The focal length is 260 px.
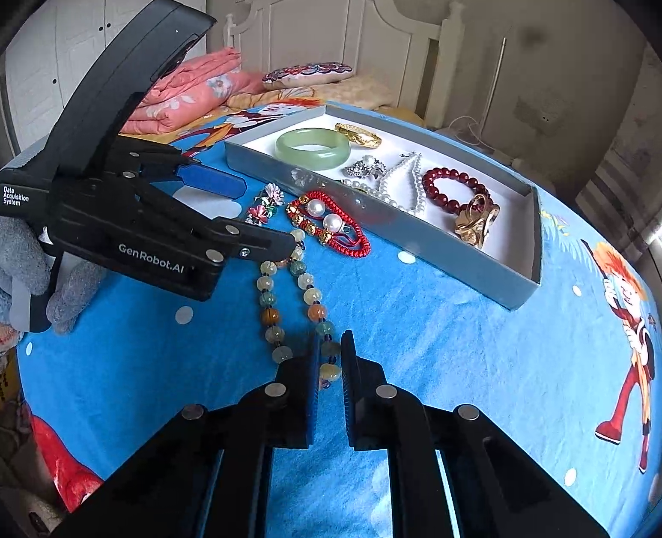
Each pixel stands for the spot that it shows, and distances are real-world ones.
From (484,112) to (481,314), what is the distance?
3.192 ft

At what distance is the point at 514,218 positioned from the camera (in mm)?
223

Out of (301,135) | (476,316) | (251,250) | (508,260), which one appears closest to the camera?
(251,250)

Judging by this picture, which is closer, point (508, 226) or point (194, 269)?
point (194, 269)

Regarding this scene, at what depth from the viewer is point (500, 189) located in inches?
9.74

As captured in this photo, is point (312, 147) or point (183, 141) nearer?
point (312, 147)

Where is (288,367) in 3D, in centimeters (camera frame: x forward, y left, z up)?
(8.8, 1.5, -3.5)

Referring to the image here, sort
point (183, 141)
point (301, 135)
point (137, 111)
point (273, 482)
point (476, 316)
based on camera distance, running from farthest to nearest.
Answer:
point (137, 111), point (183, 141), point (301, 135), point (476, 316), point (273, 482)

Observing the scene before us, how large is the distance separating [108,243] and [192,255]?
34mm

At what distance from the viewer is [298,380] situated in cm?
8.1

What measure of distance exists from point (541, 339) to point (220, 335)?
21.1 centimetres

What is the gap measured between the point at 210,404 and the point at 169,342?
1.78 inches

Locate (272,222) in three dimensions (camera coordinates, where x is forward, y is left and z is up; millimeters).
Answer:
(195, 44, 36)

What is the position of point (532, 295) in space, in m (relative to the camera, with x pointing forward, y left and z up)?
(0.163, -0.160, -0.020)

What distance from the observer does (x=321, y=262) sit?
0.171m

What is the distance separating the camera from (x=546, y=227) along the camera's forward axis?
22.9 centimetres

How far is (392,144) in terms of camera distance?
299 millimetres

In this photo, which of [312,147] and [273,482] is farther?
[312,147]

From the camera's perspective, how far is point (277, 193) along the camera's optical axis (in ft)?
0.662

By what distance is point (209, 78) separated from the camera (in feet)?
2.700

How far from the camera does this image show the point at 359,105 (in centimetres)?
82.2

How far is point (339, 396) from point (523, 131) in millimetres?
1113

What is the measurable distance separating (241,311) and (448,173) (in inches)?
9.60
